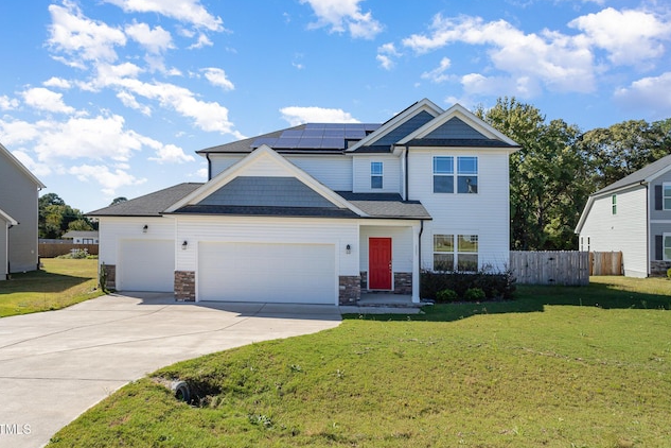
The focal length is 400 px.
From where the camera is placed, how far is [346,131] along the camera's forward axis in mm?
20947

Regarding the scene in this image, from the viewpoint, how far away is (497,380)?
22.6 ft

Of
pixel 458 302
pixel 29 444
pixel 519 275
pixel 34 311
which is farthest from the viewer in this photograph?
pixel 519 275

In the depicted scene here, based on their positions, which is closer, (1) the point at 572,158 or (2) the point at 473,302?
(2) the point at 473,302

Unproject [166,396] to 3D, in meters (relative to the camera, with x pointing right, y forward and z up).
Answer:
(-2.36, 5.64, -2.41)

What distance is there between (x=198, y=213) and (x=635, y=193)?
84.8 feet

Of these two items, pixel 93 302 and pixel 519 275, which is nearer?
pixel 93 302

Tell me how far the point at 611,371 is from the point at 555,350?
3.44ft

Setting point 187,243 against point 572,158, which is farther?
point 572,158

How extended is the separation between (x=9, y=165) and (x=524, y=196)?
116ft

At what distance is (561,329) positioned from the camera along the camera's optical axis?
1022 cm

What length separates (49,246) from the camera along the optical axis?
44585 millimetres

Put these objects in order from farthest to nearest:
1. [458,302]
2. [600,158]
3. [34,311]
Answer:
[600,158] → [458,302] → [34,311]

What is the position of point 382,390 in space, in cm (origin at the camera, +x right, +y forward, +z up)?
(75, 652, -268)

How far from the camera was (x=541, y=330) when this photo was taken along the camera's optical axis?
10034mm

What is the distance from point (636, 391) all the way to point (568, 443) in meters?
2.52

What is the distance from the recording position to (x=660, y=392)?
664 cm

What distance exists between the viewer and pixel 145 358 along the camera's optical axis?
7.24 metres

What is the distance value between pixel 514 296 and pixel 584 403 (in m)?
9.74

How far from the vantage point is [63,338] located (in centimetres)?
887

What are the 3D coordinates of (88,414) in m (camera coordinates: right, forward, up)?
(-3.03, 4.96, -2.33)

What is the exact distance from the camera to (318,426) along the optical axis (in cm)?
549

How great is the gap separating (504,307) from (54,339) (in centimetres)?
1259
